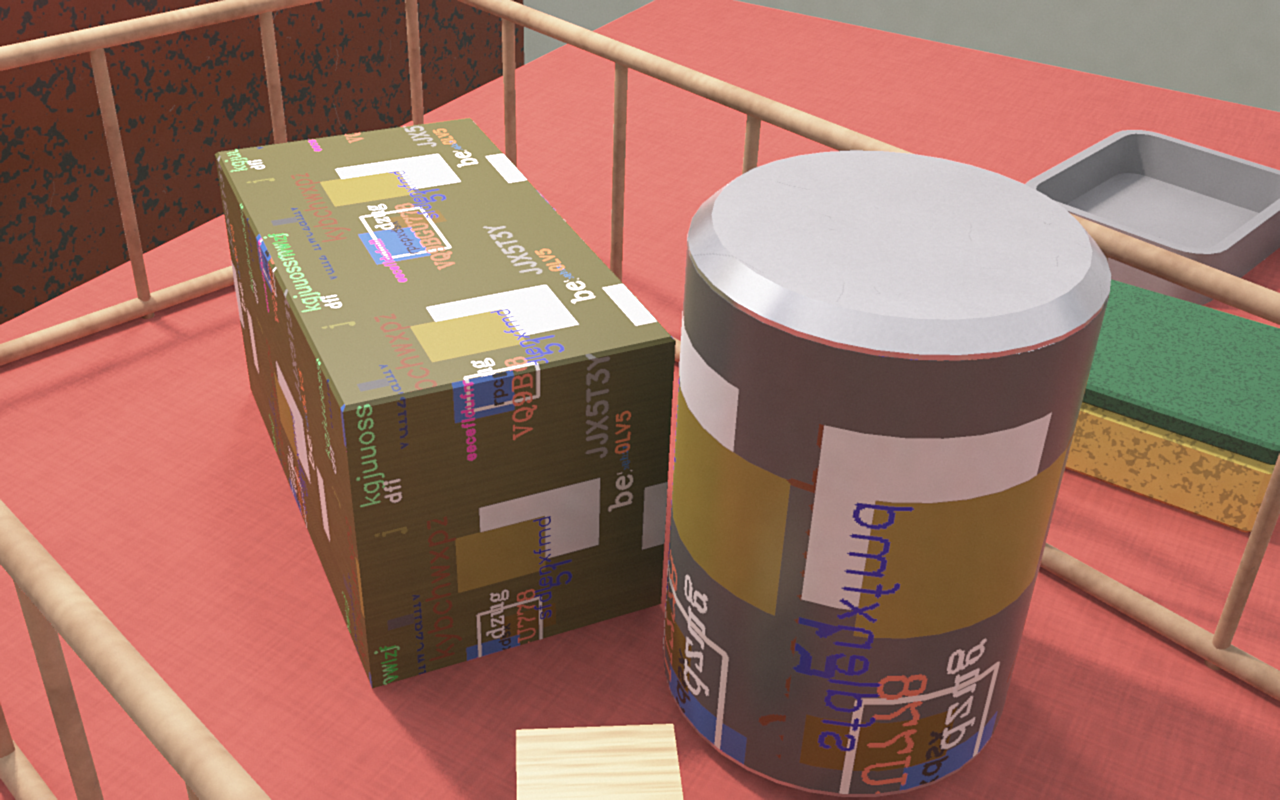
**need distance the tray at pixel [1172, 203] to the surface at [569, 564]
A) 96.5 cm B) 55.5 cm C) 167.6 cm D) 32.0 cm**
D) 32.0 cm

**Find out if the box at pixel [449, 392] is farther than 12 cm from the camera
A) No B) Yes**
B) Yes

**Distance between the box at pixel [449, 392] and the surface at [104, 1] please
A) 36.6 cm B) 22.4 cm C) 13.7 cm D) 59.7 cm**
A) 36.6 cm

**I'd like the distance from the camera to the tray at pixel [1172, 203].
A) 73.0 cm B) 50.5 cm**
B) 50.5 cm

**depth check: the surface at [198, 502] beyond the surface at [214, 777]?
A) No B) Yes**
B) Yes

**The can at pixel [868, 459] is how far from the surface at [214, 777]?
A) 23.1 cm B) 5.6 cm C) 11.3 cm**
C) 11.3 cm

